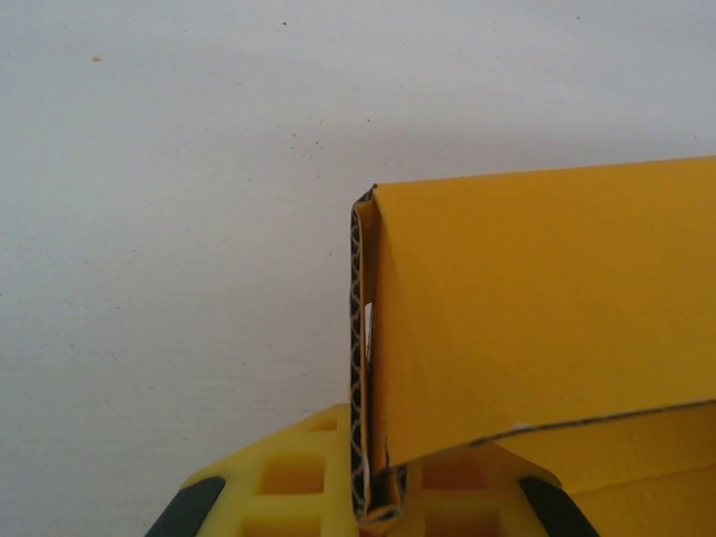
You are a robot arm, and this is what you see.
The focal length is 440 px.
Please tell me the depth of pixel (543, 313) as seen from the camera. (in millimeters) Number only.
66
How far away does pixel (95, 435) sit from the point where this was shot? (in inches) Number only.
5.2
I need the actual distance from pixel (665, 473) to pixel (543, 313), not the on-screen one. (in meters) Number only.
0.120
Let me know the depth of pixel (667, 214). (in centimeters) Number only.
7.8
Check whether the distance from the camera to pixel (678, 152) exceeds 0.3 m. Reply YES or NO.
NO
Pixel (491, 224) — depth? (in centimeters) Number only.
7.8
